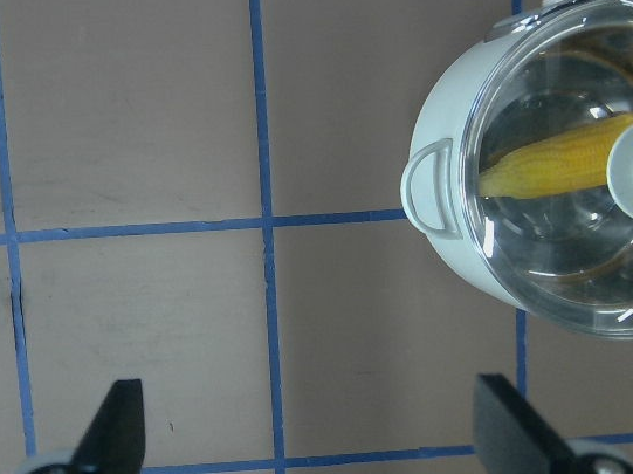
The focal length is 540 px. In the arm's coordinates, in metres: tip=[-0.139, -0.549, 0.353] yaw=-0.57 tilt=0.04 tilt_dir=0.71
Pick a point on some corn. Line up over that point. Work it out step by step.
Corn: pixel (566, 163)
Spot straight below the gripper: (271, 231)
Gap right in the picture ≈ 0.225 m
Gap up in the picture ≈ 0.062 m
Picture right, in the arm's axes = (cos(yaw), sin(yaw)) = (cos(-0.57), sin(-0.57)) = (0.842, -0.540)
Picture up, in the arm's axes = (-sin(yaw), cos(yaw)) = (0.540, 0.842)
Move = gap right × picture right + gap up × picture up = 0.225 × (0.842, -0.540) + 0.062 × (0.540, 0.842) = (0.223, -0.069) m
Goal = tip + move = (-0.139, -0.549) + (0.223, -0.069) = (0.084, -0.618) m
Length of the move = √(0.223² + (-0.069)²) = 0.233 m
Lined up before the move (within 0.02 m)? 0.233 ≥ 0.02, so no
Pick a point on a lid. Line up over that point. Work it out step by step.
Lid: pixel (551, 231)
Spot straight below the gripper: (271, 231)
Gap right in the picture ≈ 0.239 m
Gap up in the picture ≈ 0.003 m
Picture right, in the arm's axes = (cos(yaw), sin(yaw)) = (cos(-0.57), sin(-0.57)) = (0.842, -0.540)
Picture up, in the arm's axes = (-sin(yaw), cos(yaw)) = (0.540, 0.842)
Move = gap right × picture right + gap up × picture up = 0.239 × (0.842, -0.540) + 0.003 × (0.540, 0.842) = (0.203, -0.127) m
Goal = tip + move = (-0.139, -0.549) + (0.203, -0.127) = (0.064, -0.676) m
Length of the move = √(0.203² + (-0.127)²) = 0.239 m
Lined up before the move (within 0.02 m)? 0.239 ≥ 0.02, so no
